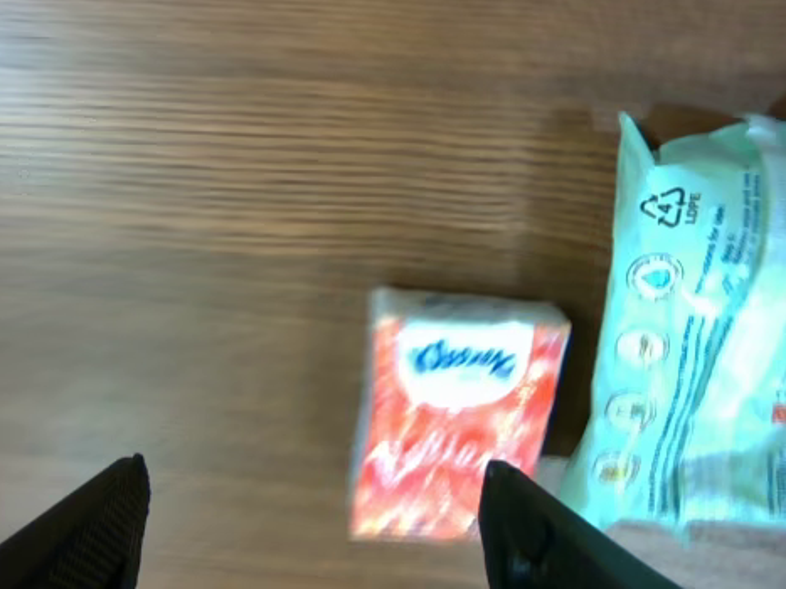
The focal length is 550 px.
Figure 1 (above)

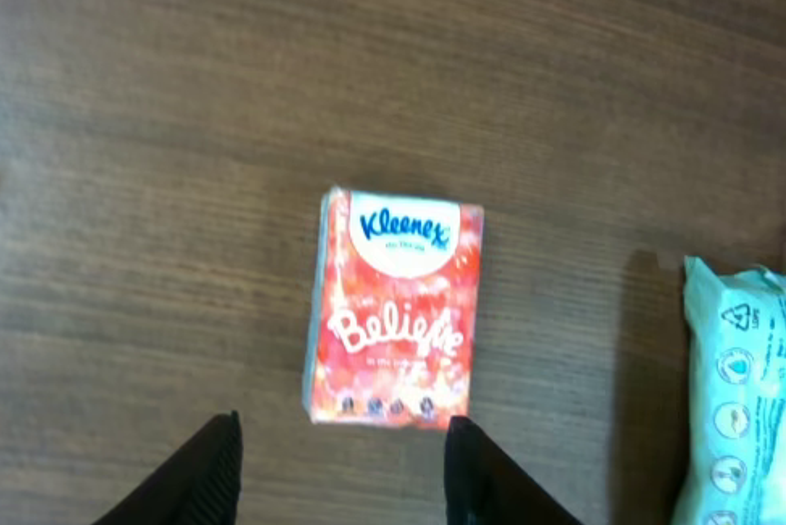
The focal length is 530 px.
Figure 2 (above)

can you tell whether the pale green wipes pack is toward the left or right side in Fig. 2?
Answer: right
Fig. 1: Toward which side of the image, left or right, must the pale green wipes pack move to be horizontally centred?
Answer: left
